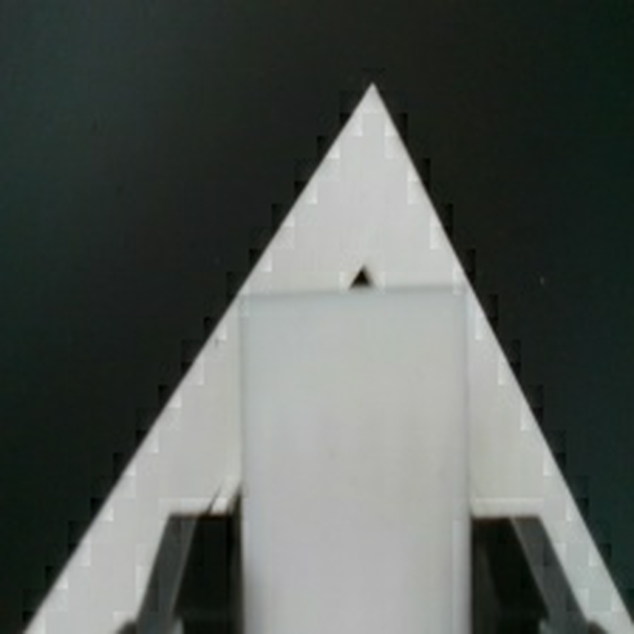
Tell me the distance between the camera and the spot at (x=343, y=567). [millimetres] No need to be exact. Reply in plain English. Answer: About 82 mm.
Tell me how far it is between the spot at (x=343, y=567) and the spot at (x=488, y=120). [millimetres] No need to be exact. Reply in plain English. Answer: Around 111 mm, point to point.
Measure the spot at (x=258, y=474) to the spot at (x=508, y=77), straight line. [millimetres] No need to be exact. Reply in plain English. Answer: It's about 121 mm.
